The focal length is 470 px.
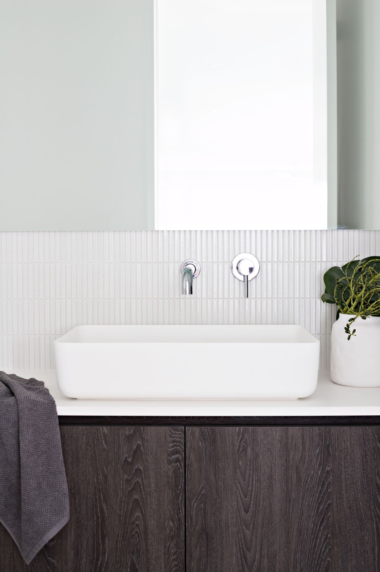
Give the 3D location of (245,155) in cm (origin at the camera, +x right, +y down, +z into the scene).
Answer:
(17, -41, 147)

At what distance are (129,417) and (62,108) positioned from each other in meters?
0.98

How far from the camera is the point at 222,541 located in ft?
3.54

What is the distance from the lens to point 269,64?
1461 mm

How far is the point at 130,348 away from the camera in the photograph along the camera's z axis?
1.11 meters

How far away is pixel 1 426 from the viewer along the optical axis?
104 cm

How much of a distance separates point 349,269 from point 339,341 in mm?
260

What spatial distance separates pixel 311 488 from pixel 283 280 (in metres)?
0.65

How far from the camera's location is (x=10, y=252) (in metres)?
1.51

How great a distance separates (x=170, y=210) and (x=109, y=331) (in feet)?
1.41

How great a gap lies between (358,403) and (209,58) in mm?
1106

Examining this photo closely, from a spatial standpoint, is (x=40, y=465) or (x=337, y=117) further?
(x=337, y=117)

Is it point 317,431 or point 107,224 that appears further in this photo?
point 107,224

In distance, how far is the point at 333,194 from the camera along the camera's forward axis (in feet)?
4.83

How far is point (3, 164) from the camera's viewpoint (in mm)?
1480

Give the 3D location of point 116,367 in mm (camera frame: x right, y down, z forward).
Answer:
(-176, 196, 1115)

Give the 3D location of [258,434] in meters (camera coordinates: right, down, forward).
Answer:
(0.16, 0.34, 1.07)

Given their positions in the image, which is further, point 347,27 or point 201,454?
point 347,27

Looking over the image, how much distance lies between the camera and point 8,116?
147 centimetres

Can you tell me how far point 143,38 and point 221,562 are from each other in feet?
4.89

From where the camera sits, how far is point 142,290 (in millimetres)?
1512
